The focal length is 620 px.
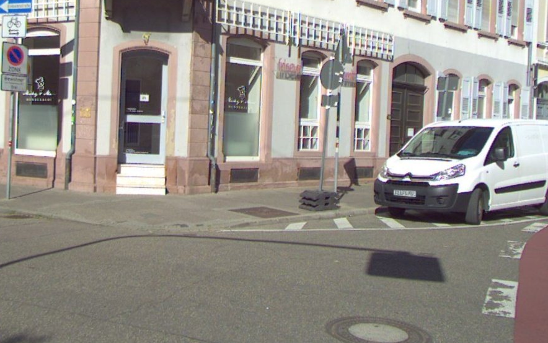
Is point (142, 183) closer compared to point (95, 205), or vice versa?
point (95, 205)

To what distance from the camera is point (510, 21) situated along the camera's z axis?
78.1 feet

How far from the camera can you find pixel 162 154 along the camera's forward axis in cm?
1349

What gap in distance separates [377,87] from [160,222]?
10.2m

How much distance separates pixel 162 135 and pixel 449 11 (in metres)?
11.6

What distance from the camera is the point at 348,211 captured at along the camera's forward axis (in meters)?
12.5

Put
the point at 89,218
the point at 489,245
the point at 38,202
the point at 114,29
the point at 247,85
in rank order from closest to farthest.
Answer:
the point at 489,245, the point at 89,218, the point at 38,202, the point at 114,29, the point at 247,85

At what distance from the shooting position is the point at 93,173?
41.7 ft

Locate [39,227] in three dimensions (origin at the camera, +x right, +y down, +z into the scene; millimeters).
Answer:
(-3454, 809, 8747)

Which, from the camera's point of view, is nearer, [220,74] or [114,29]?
[114,29]

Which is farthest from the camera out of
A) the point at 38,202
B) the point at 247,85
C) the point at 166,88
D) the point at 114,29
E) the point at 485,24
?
the point at 485,24

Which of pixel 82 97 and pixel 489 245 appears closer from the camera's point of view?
pixel 489 245

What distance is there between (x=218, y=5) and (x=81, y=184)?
15.7ft

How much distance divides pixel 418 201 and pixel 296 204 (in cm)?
240

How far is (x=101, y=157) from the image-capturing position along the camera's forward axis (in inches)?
502

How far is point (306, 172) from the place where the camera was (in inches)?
643

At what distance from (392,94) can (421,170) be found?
298 inches

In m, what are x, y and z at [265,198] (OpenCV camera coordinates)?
(-0.22, 0.54, 13.08)

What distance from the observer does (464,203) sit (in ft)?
36.5

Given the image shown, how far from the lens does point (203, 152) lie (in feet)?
44.0

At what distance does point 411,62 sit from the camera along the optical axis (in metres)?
20.0

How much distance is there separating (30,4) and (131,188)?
474cm

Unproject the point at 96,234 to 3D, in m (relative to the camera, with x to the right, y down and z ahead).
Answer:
(-2.52, 0.86, 8.50)
